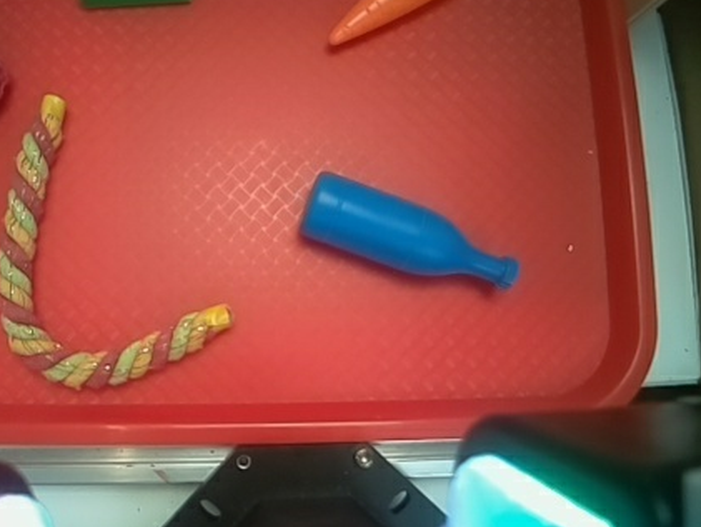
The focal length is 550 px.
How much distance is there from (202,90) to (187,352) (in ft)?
0.440

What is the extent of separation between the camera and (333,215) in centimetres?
25.6

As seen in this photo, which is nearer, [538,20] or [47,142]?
[47,142]

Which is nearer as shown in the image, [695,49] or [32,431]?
[32,431]

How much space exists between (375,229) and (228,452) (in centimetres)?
12.8

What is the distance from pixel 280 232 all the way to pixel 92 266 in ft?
0.315

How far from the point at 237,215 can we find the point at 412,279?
0.307ft

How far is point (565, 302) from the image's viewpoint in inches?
11.72

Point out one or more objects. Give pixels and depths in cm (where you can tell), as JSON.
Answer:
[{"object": "twisted rope", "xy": [27, 269]}, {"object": "red tray", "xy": [252, 396], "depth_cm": 26.5}, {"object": "blue bottle", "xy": [403, 232], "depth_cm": 26.0}]

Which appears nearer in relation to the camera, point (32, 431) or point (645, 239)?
point (32, 431)

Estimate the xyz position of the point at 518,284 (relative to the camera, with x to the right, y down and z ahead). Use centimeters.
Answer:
(8.6, 1.1, 29.5)

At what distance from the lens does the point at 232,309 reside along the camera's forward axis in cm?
26.8

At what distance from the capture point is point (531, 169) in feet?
0.998

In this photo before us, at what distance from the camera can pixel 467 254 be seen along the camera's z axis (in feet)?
0.883

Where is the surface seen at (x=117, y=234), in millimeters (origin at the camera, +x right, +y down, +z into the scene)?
(-115, -15, 263)

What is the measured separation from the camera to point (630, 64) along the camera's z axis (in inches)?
12.19

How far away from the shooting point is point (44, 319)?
0.825 ft

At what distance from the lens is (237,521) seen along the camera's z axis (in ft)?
0.785
